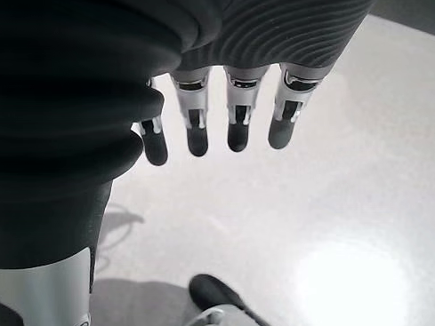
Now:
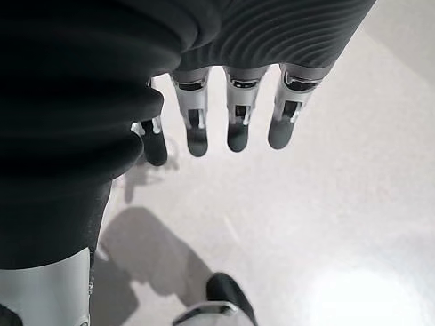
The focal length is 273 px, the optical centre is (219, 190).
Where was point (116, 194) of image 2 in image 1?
hidden
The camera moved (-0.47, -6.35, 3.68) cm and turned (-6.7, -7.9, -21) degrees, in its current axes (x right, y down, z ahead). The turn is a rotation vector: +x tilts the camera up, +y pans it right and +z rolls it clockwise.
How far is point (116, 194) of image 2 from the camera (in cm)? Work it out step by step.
In image 1: hidden, so can't triangulate
Depth: about 47.5 cm
